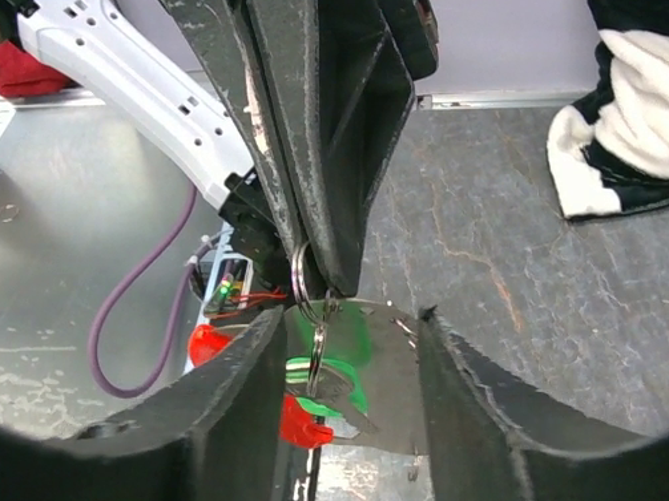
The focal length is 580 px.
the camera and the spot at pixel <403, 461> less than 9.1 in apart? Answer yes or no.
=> no
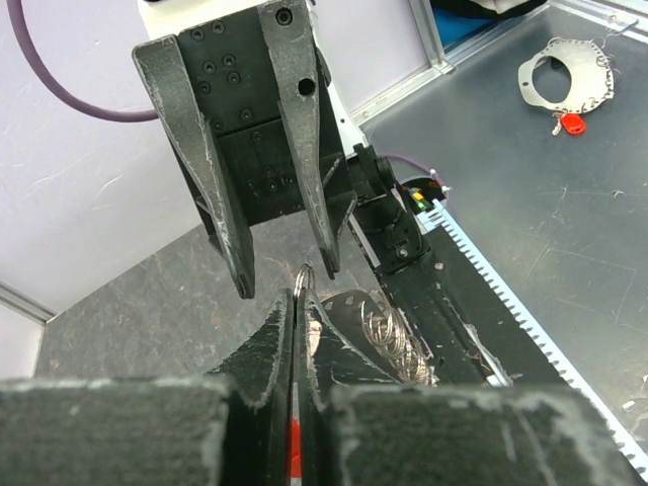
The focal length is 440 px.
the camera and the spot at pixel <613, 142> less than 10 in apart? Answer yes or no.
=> no
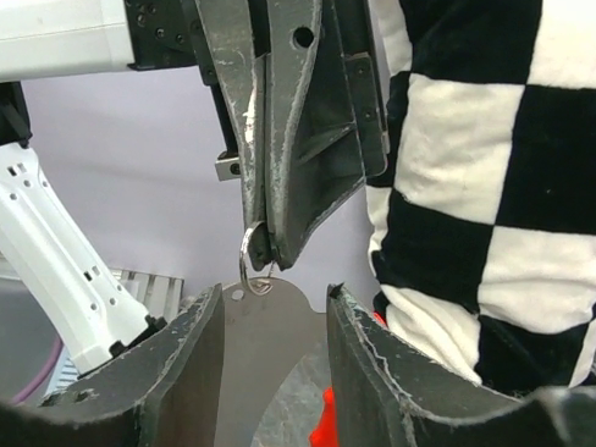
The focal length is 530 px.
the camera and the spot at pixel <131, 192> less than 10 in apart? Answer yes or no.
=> no
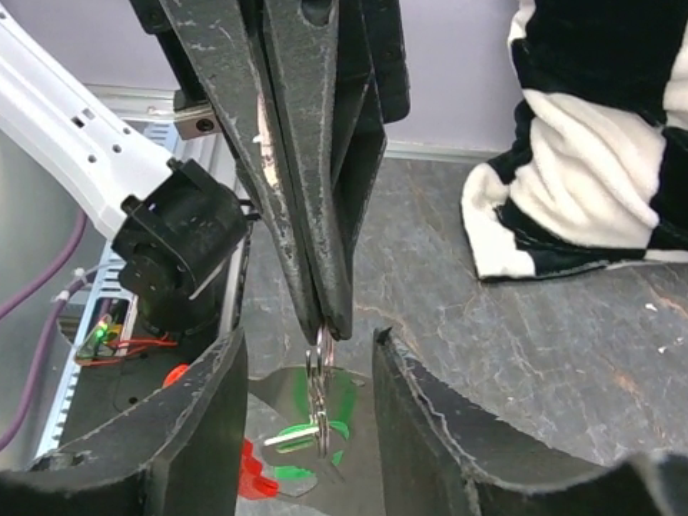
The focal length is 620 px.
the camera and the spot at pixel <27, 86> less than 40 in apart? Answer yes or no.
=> yes
